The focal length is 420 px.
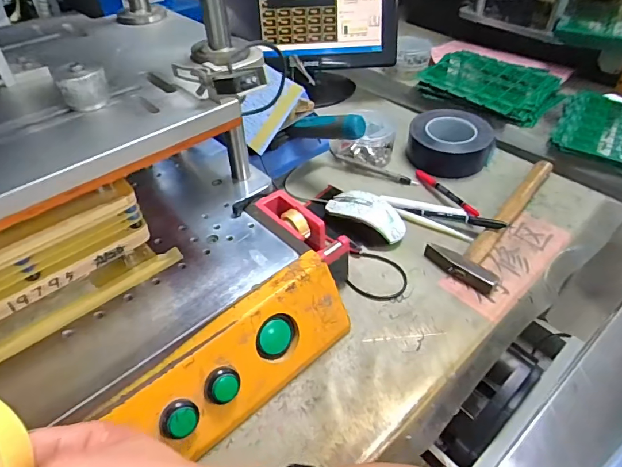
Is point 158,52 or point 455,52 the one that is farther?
point 455,52

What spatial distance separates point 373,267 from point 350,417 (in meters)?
0.198

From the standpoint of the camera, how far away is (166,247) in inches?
18.32

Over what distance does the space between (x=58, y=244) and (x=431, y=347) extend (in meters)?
0.381

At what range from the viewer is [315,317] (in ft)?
1.462

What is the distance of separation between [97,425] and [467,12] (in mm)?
1119

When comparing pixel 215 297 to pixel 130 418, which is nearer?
pixel 130 418

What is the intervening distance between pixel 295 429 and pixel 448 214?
36.3cm

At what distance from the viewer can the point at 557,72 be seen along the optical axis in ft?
2.946

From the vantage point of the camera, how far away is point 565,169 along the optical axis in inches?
31.67

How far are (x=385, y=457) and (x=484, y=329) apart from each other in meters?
0.186

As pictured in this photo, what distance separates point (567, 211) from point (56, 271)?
649 millimetres

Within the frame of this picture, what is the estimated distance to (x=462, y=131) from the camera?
0.686m

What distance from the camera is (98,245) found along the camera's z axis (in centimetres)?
39.0

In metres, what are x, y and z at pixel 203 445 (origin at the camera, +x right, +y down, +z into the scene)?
(-0.097, 0.191, 0.381)

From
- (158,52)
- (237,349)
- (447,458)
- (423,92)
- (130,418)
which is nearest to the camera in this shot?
(130,418)

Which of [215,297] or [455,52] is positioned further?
[455,52]

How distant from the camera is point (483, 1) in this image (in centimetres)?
96.3

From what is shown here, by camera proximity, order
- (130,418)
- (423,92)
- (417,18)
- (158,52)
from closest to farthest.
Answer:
1. (130,418)
2. (158,52)
3. (423,92)
4. (417,18)

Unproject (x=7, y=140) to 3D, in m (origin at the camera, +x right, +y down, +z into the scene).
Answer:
(-0.246, -0.075, 0.342)

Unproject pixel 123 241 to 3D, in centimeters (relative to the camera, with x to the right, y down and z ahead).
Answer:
(-17.8, 0.8, 40.1)

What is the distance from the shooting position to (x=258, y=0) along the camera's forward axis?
30.00 inches

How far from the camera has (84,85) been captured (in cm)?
34.8
